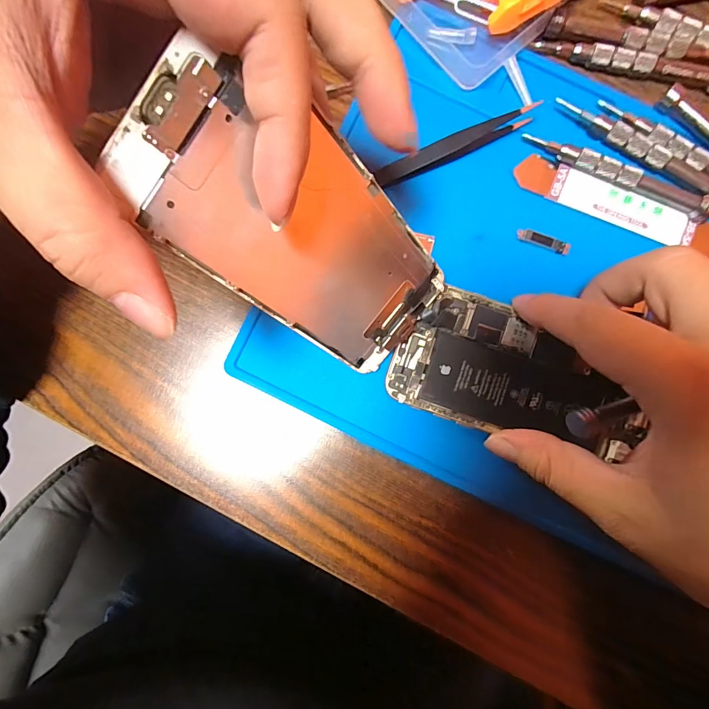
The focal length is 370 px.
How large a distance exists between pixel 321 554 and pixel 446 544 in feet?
0.218

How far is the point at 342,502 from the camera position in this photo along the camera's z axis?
19.2 centimetres

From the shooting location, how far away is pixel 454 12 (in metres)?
0.215

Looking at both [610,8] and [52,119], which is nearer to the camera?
[52,119]

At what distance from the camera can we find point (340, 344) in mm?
175

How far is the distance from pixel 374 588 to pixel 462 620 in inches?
1.96

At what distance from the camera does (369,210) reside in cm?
14.7

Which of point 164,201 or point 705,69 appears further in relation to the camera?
point 705,69

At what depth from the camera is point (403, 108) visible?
0.390 ft

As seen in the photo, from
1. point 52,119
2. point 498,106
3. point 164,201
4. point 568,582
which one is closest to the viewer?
point 52,119

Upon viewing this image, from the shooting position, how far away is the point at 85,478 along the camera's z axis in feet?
1.318

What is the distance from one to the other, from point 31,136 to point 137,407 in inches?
5.61

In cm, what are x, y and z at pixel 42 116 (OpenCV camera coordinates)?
(-7.0, -5.3, 8.6)

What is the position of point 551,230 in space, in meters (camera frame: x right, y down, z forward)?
(0.106, -0.065, 0.206)

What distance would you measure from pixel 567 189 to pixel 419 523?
195 mm

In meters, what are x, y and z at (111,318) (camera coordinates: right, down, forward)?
(-0.132, -0.018, 0.199)

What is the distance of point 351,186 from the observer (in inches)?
5.44

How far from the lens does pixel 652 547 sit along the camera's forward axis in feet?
0.426

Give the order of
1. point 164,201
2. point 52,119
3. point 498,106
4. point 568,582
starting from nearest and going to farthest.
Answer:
point 52,119 < point 164,201 < point 568,582 < point 498,106

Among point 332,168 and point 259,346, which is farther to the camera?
point 259,346

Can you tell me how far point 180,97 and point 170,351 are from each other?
12.9 cm

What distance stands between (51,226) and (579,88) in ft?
0.846

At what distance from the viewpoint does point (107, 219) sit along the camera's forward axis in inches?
3.74
